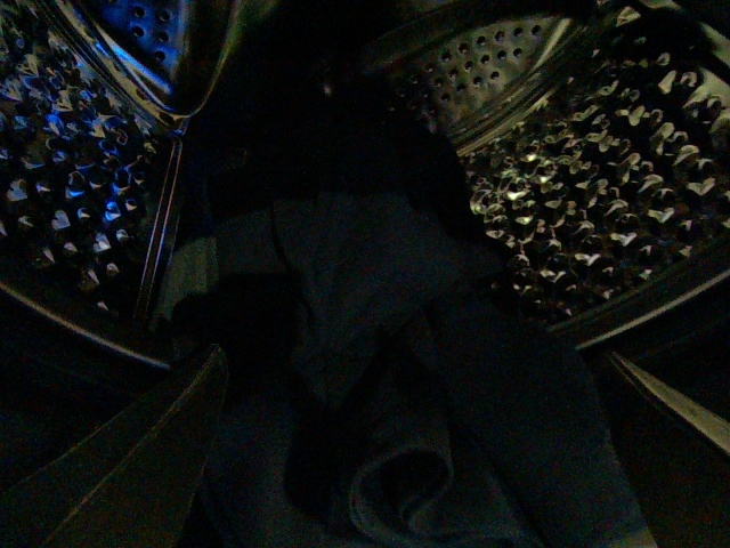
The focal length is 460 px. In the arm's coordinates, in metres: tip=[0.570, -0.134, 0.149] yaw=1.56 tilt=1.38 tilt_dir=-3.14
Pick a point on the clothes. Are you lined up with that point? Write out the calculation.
Clothes: at (388, 344)
Where the gripper would land, going straight down: (403, 525)
Offset right in the picture ~ -0.002 m
Offset up in the picture ~ 0.100 m
Picture right, in the arm's axes = (cos(yaw), sin(yaw)) = (cos(1.56), sin(1.56)) = (0.011, 1.000)
Picture up, in the arm's axes = (-sin(yaw), cos(yaw)) = (-1.000, 0.011)
Move = offset right * picture right + offset up * picture up = -0.002 * (0.011, 1.000) + 0.100 * (-1.000, 0.011) = (-0.100, -0.001) m
Goal = tip + move = (0.570, -0.134) + (-0.100, -0.001) = (0.470, -0.135) m
Distance to move = sqrt((-0.100)**2 + (-0.001)**2) = 0.100 m
Lined up (within 0.02 m)? 0.100 >= 0.02, so no
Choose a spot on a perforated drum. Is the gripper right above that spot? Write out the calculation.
Perforated drum: at (570, 171)
Where the gripper would land, going straight down: (403, 525)
Offset right in the picture ~ 0.177 m
Offset up in the picture ~ 0.325 m
Picture right, in the arm's axes = (cos(yaw), sin(yaw)) = (cos(1.56), sin(1.56)) = (0.011, 1.000)
Picture up, in the arm's axes = (-sin(yaw), cos(yaw)) = (-1.000, 0.011)
Move = offset right * picture right + offset up * picture up = 0.177 * (0.011, 1.000) + 0.325 * (-1.000, 0.011) = (-0.323, 0.181) m
Goal = tip + move = (0.570, -0.134) + (-0.323, 0.181) = (0.247, 0.047) m
Distance to move = sqrt((-0.323)**2 + 0.181**2) = 0.370 m
Lined up (within 0.02 m)? 0.370 >= 0.02, so no
